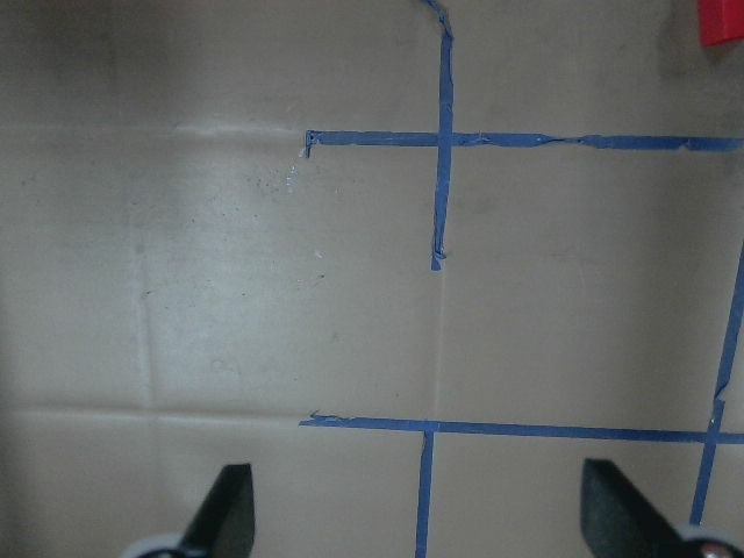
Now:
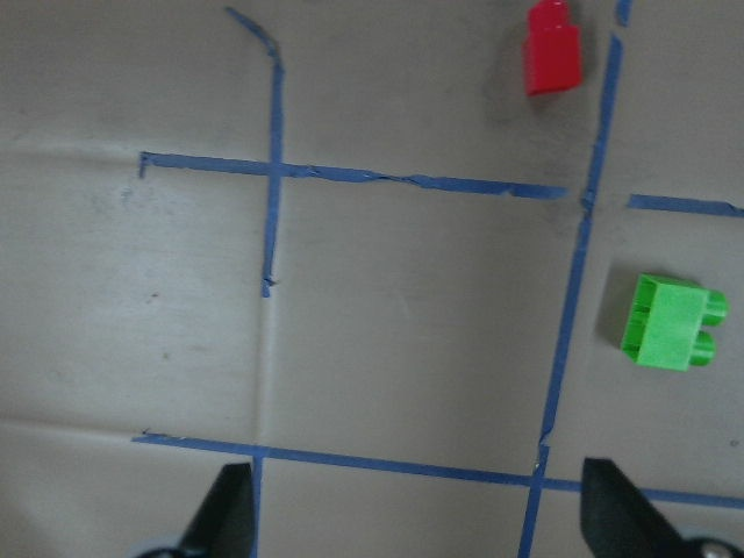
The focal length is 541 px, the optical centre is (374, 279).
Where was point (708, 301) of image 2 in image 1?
out of view
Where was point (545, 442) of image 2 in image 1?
[721, 397]
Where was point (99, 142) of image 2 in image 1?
[264, 124]
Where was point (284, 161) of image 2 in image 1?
[454, 130]
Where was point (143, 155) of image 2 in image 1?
[309, 134]
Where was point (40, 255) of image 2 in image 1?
[204, 243]
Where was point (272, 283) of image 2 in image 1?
[442, 255]
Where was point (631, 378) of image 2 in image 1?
out of view
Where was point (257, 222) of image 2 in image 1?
[426, 194]
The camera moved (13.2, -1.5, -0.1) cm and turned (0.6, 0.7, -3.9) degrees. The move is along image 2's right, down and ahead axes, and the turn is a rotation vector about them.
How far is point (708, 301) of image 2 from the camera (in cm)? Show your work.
In image 1: out of view, so can't triangulate
Depth ~ 39.1 cm
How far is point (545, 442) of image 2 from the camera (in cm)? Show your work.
In image 1: (721, 397)
Lens distortion: small
With the camera's turn undone = (721, 397) rotated by (-0.6, -0.7, 3.9) degrees = (704, 425)
Disparity in x = 704 - 545 = 159 px
Pixels from centre = 704 - 374 = 330 px
Depth = (focal length * move right - pixels from centre * move ahead) / disparity = (541 * 13.2 - 330 * (-0.1)) / 159 = (7141.2 - (-33)) / 159 = 7174.2 / 159 = 45.1 cm
